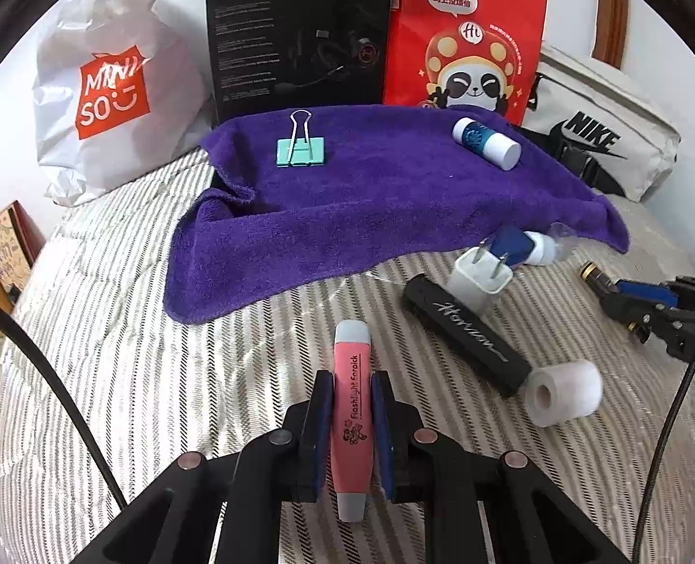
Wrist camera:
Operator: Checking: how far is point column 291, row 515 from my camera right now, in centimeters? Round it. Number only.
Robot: 9
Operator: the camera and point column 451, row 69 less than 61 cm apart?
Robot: Yep
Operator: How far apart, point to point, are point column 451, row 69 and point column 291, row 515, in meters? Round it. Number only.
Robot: 0.44
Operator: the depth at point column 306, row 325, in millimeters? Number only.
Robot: 148
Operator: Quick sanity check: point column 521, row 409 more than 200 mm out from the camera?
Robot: Nope
